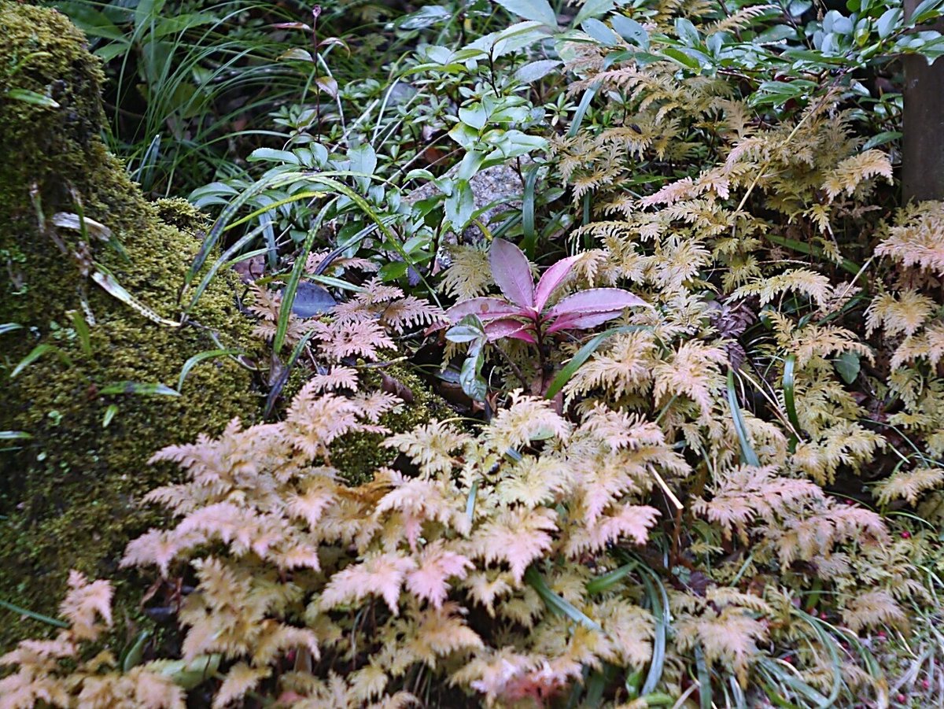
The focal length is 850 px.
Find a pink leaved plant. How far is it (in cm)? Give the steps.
Location: (534, 299)
Edges: (451, 307), (646, 305)
Size in the image = sqrt((646 - 451)^2 + (307 - 305)^2) = 195 px
Physical size ≈ 14.0 cm
Depth = focal length * physical size / size in the image = 850 * 14.0 / 195 = 61.0 cm
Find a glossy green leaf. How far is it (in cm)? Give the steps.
Location: (37, 356)
Edges: (10, 372), (61, 350)
Size in the image = sqrt((61 - 10)^2 + (372 - 350)^2) = 56 px
Physical size ≈ 3.3 cm
Depth = focal length * physical size / size in the image = 850 * 3.3 / 56 = 50.1 cm
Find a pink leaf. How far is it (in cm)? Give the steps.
Location: (595, 301)
Edges: (551, 308), (647, 303)
Size in the image = sqrt((647 - 551)^2 + (308 - 303)^2) = 96 px
Physical size ≈ 6.9 cm
Depth = focal length * physical size / size in the image = 850 * 6.9 / 96 = 61.1 cm
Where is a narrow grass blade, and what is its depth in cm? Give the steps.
Location: (296, 278)
Edges: (272, 350), (336, 197)
Size in the image = sqrt((336 - 272)^2 + (350 - 197)^2) = 166 px
Physical size ≈ 11.1 cm
Depth = focal length * physical size / size in the image = 850 * 11.1 / 166 = 56.8 cm
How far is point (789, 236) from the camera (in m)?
0.69
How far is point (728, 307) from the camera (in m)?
0.66
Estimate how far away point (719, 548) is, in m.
0.55
